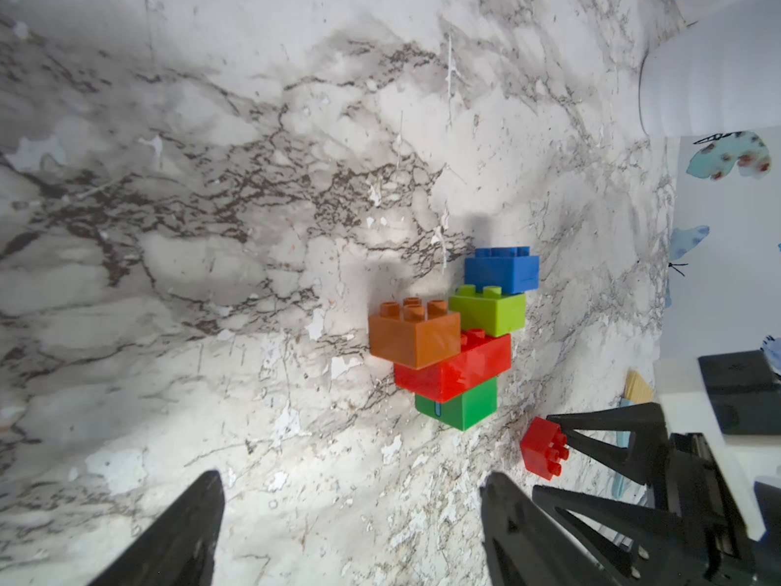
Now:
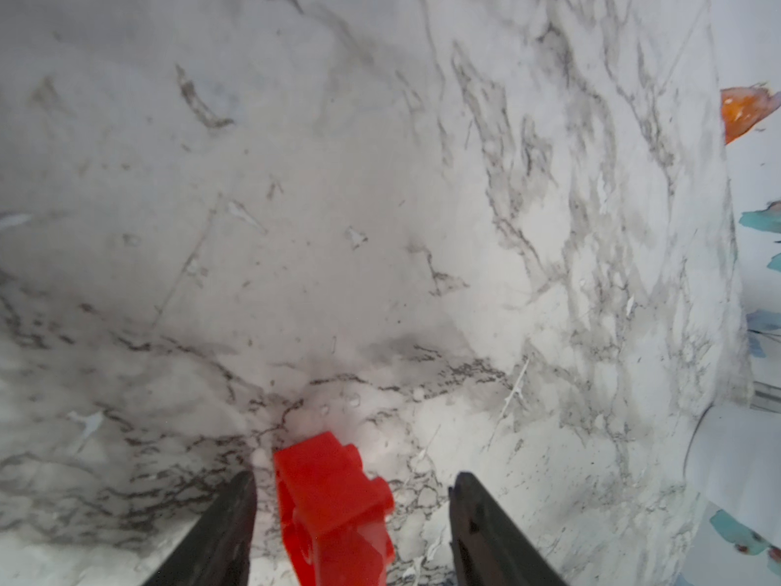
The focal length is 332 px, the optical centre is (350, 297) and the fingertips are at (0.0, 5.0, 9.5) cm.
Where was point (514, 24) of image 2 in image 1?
out of view
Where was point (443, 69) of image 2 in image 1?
out of view
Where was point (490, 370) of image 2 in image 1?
[420, 53]
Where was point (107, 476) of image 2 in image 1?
[188, 184]
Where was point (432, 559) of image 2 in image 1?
[448, 227]
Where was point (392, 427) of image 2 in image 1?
[365, 118]
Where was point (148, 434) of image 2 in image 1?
[196, 148]
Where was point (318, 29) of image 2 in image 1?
out of view
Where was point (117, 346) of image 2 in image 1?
[139, 81]
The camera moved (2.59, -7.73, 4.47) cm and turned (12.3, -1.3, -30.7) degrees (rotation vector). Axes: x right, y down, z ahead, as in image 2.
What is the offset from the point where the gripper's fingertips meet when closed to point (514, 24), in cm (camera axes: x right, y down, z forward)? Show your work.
Match in image 1: out of view, so can't triangulate
Estimated depth ≈ 12.1 cm
Right of the camera ≈ 6.0 cm
Down from the camera ≈ -9.3 cm
Offset = (right, down, depth) − fingertips = (6.0, -9.3, 12.1) − (0.0, 5.0, 9.5) = (6.0, -14.3, 2.6) cm
Between the fingers? no
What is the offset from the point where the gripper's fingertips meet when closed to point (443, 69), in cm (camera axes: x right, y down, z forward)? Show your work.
Match in image 1: out of view, so can't triangulate
Estimated depth ≈ 10.9 cm
Right of the camera ≈ 3.1 cm
Down from the camera ≈ -7.0 cm
Offset = (right, down, depth) − fingertips = (3.1, -7.0, 10.9) − (0.0, 5.0, 9.5) = (3.1, -12.0, 1.4) cm
Between the fingers? no
